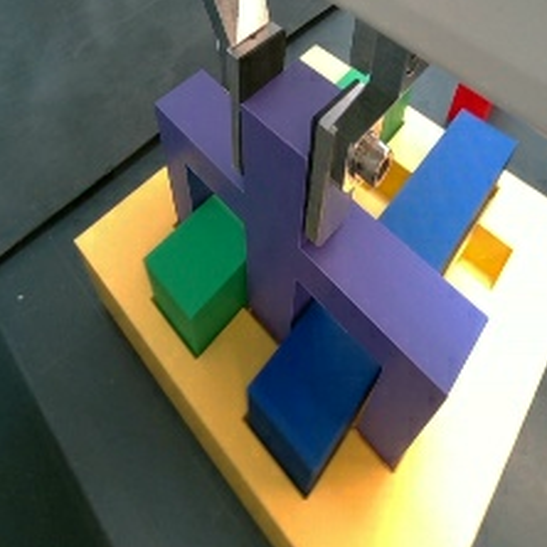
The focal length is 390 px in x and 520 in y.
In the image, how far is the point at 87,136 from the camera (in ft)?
1.01

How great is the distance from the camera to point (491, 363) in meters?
0.20

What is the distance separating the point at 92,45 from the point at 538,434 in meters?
0.38

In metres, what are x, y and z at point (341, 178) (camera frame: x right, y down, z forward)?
(0.021, -0.022, 0.118)

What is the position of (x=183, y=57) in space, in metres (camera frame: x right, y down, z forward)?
(-0.083, -0.150, 0.351)

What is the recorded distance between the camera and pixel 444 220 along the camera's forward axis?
206 mm

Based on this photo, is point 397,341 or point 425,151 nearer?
point 397,341

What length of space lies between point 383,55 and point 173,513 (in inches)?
7.87

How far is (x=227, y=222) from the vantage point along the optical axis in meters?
0.20

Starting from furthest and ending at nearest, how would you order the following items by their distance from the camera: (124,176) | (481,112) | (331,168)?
(481,112)
(124,176)
(331,168)

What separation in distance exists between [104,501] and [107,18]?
0.909 feet

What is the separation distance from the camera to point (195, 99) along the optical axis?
0.18 m

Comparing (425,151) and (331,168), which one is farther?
(425,151)

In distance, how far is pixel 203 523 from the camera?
21.0 cm

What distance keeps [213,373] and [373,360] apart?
78 mm

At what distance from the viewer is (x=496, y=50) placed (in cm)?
5.9

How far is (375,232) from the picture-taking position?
0.498ft

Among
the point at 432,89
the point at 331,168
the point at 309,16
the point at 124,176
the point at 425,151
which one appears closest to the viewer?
the point at 331,168

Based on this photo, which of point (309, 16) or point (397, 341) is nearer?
point (397, 341)

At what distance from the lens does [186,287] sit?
183 millimetres

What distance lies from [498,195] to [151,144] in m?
0.28

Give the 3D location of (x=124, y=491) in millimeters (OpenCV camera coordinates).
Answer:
(-84, 92, 216)

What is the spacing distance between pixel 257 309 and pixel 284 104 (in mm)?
93
